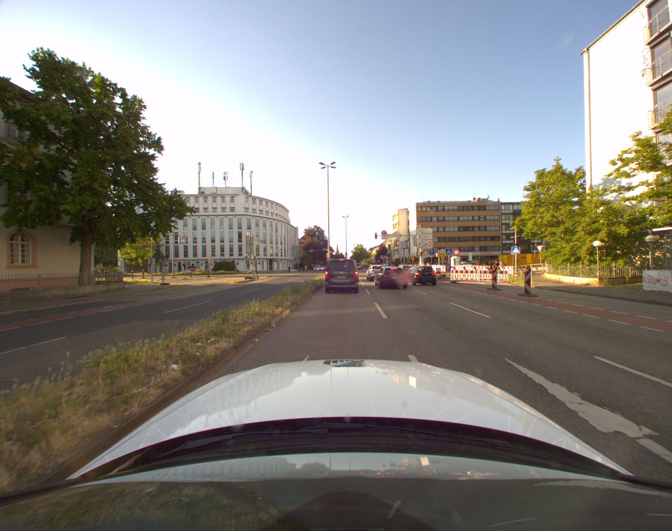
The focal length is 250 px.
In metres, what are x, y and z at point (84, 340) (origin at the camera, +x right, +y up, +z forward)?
(-5.62, -1.65, 5.52)

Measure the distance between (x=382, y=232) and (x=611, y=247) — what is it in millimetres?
20694

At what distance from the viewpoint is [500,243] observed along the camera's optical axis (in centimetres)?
6967

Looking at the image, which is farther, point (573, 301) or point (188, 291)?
point (188, 291)

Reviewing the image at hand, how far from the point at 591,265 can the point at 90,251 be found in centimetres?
3482

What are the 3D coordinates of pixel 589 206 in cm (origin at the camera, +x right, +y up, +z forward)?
(1722, 395, 1739)

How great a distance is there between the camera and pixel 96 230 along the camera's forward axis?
1694cm

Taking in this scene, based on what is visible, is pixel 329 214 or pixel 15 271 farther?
pixel 329 214

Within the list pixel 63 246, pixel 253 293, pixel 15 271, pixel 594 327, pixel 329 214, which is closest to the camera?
pixel 594 327

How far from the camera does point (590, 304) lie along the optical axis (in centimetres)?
951

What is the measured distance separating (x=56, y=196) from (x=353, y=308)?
18059 millimetres

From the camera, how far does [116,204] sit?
65.1 feet

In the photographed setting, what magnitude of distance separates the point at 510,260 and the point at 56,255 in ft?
188

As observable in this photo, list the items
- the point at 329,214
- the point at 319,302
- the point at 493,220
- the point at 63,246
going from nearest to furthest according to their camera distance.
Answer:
the point at 319,302 < the point at 63,246 < the point at 329,214 < the point at 493,220

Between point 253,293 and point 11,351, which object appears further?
point 253,293

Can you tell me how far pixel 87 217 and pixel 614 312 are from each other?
28.1 metres

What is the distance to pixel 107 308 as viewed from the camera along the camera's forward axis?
1088cm

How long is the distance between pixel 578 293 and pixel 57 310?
981 inches

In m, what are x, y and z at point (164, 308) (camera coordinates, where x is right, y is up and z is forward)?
(-7.19, -1.78, 10.25)

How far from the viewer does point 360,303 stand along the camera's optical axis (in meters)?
10.0

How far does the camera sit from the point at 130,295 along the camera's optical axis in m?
16.3

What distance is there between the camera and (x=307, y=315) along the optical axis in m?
7.79

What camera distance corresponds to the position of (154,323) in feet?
23.1
